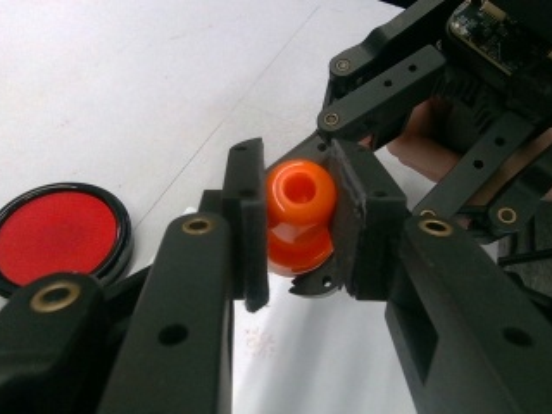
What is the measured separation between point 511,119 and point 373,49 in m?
0.05

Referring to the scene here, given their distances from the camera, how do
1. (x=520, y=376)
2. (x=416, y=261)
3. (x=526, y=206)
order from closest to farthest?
(x=520, y=376) < (x=416, y=261) < (x=526, y=206)

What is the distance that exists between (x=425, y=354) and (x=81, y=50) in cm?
32.2

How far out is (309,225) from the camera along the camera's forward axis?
0.10 meters

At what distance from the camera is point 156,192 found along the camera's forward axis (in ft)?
0.73

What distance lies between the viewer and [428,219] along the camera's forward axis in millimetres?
74

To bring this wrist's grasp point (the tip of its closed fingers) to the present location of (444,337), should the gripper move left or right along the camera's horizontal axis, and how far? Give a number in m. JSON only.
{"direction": "right", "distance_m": 0.023}

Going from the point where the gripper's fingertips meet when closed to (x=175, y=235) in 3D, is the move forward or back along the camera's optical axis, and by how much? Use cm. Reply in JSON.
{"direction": "back", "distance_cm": 3.8}

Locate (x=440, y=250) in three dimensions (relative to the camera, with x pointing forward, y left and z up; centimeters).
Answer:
(6.6, -2.9, -0.8)

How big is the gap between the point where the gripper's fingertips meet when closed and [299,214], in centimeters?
1.4

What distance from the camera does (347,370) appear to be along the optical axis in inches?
6.99

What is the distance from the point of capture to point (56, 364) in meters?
0.05

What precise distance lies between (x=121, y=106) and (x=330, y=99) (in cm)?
17.8

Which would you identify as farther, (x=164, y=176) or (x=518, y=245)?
(x=518, y=245)

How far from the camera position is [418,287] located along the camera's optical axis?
67mm

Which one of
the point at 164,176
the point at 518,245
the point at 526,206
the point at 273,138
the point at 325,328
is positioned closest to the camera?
the point at 526,206

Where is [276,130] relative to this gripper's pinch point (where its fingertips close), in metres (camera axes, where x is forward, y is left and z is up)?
(0.161, 0.003, 0.050)

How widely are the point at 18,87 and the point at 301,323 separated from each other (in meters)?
0.25

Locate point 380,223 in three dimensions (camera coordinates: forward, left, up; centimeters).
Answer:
(7.9, -2.2, -0.3)

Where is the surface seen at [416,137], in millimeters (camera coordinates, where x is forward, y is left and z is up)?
(177, -66, 33)

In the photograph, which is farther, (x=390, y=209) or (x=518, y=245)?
(x=518, y=245)

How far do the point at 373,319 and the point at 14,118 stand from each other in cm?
25.3

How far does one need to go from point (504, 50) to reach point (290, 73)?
0.698ft

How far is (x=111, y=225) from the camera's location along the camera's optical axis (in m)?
0.19

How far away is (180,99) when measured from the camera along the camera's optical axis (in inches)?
10.77

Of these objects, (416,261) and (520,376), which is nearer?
(520,376)

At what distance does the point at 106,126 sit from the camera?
246mm
